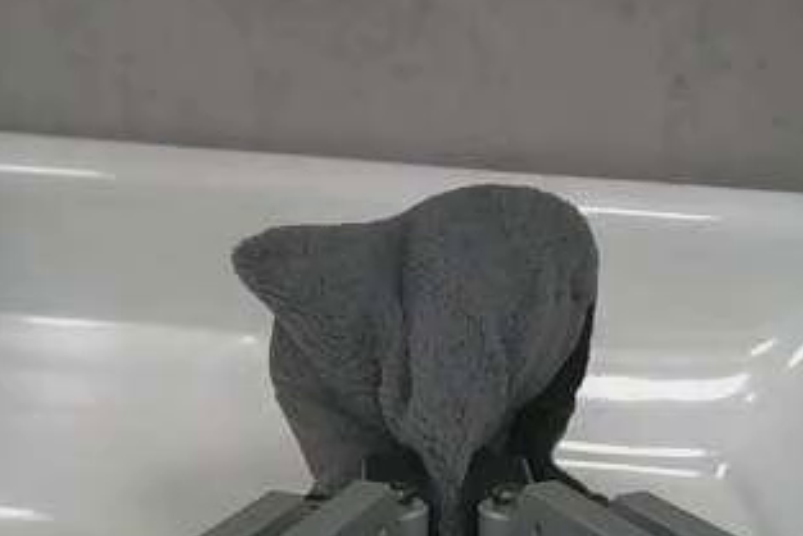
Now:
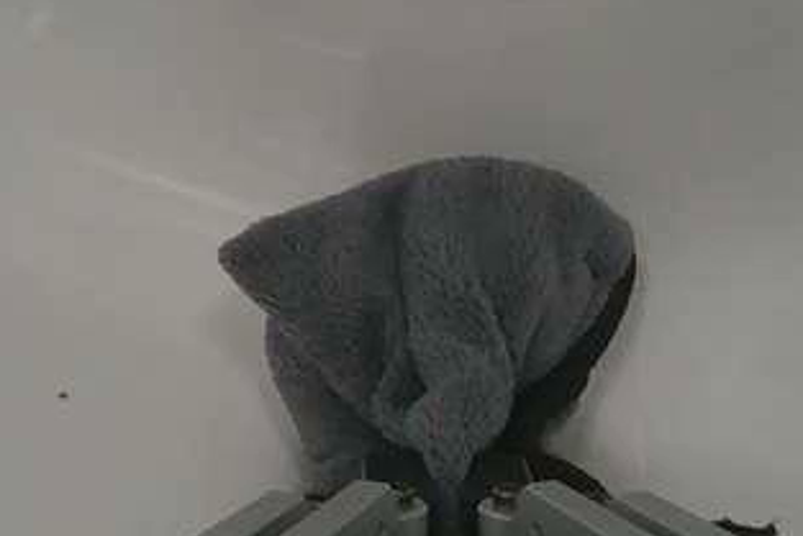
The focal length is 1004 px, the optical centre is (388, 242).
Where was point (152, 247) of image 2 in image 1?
out of view
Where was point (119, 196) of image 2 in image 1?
out of view
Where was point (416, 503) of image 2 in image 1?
moved
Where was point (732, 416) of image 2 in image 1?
out of view
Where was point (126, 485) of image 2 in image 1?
out of view
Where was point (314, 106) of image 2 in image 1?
out of view
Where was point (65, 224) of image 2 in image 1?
out of view
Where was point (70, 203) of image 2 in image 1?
out of view
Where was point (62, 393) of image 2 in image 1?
out of view
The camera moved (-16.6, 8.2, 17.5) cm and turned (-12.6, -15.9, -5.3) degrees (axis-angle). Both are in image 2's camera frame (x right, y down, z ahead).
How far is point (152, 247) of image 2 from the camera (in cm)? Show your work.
Match in image 1: out of view, so can't triangulate
Depth ≈ 26.2 cm
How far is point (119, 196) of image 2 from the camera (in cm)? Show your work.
Match in image 1: out of view, so can't triangulate
Depth ≈ 26.3 cm
